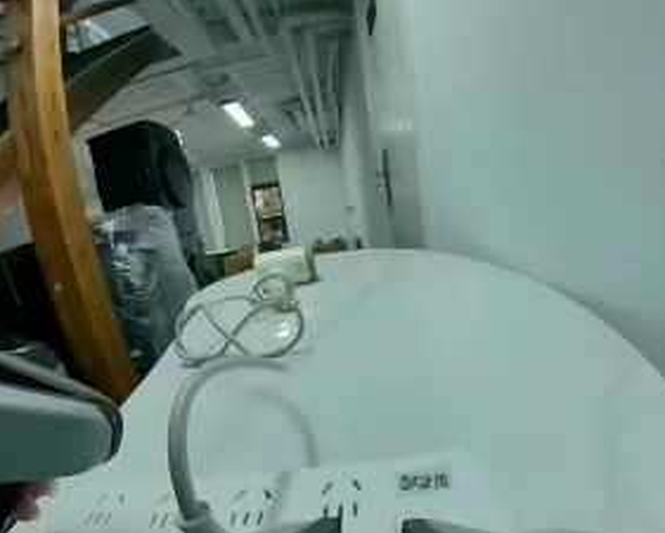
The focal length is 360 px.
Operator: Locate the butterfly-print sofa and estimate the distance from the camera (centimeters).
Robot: I don't see a butterfly-print sofa.
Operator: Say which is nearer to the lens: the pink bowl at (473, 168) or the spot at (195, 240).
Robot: I can't tell, because I don't see any pink bowl.
Operator: Give me the depth of the spot at (379, 472). [centimeters] Roughly is fine.
Robot: 14 centimeters
Operator: From where this photo was taken, how far away is the strip at (424, 479)? [centimeters] Roughly is fine.
Robot: 13 centimeters
Operator: Which has the larger distance to the camera, the spot at (436, 95) or the spot at (526, 181)?
Robot: the spot at (436, 95)
